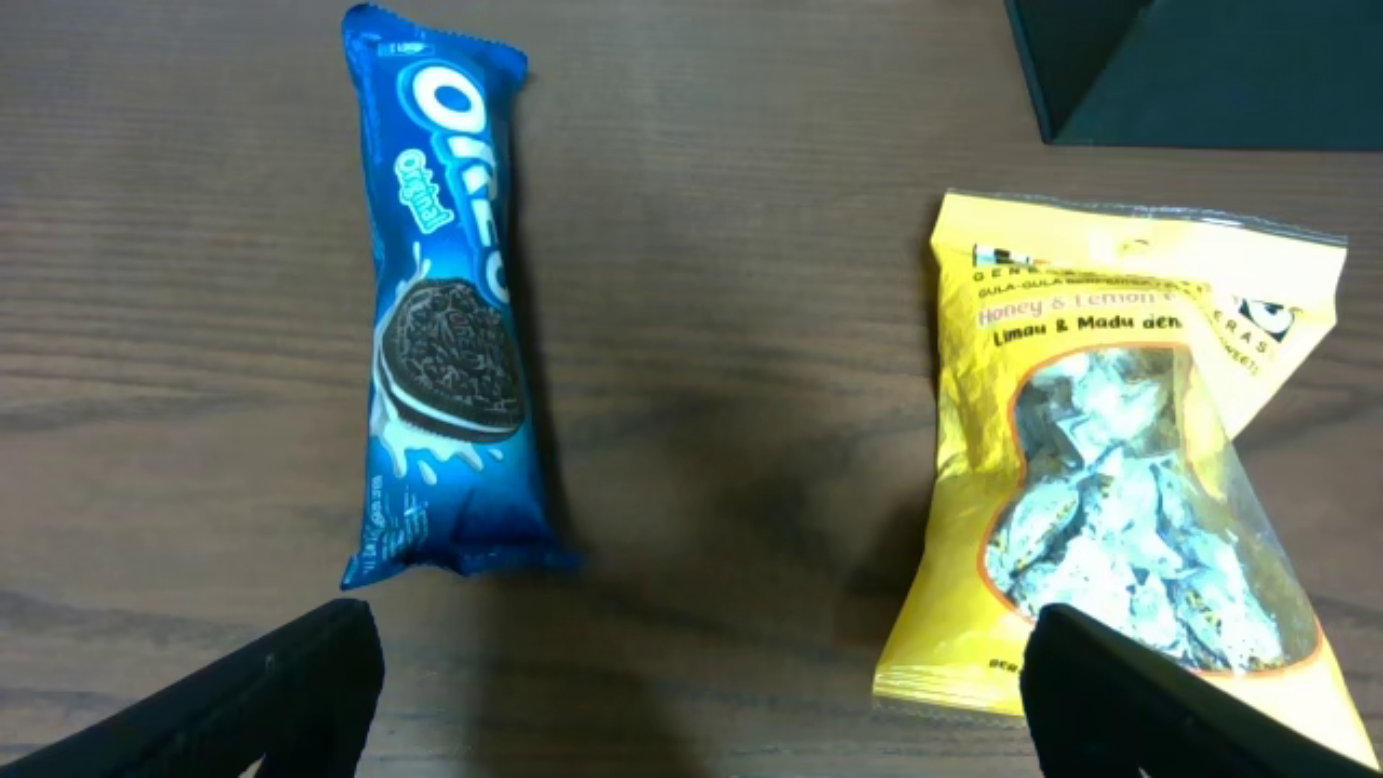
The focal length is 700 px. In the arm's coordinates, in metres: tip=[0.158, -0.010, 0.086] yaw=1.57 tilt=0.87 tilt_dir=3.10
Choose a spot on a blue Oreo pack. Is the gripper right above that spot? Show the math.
Blue Oreo pack: at (454, 478)
Spot straight below the gripper: (674, 666)
Error right in the picture ~ -0.053 m
Error up in the picture ~ 0.039 m
Picture right, in the arm's axes = (cos(yaw), sin(yaw)) = (cos(1.57), sin(1.57)) = (0.001, 1.000)
Picture up, in the arm's axes = (-sin(yaw), cos(yaw)) = (-1.000, 0.001)
Move = error right * picture right + error up * picture up = -0.053 * (0.001, 1.000) + 0.039 * (-1.000, 0.001) = (-0.039, -0.053) m
New position = tip + move = (0.158, -0.010) + (-0.039, -0.053) = (0.119, -0.063) m
Length of the move = sqrt((-0.039)**2 + (-0.053)**2) = 0.066 m
Lined up (within 0.02 m)? 0.066 >= 0.02, so no
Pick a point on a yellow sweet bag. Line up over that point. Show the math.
Yellow sweet bag: at (1135, 316)
Spot straight below the gripper: (674, 666)
Error right in the picture ~ 0.116 m
Error up in the picture ~ 0.083 m
Picture right, in the arm's axes = (cos(yaw), sin(yaw)) = (cos(1.57), sin(1.57)) = (0.001, 1.000)
Picture up, in the arm's axes = (-sin(yaw), cos(yaw)) = (-1.000, 0.001)
Move = error right * picture right + error up * picture up = 0.116 * (0.001, 1.000) + 0.083 * (-1.000, 0.001) = (-0.083, 0.116) m
New position = tip + move = (0.158, -0.010) + (-0.083, 0.116) = (0.075, 0.106) m
Length of the move = sqrt((-0.083)**2 + 0.116**2) = 0.143 m
Lined up before moving (within 0.02 m)? 0.143 >= 0.02, so no
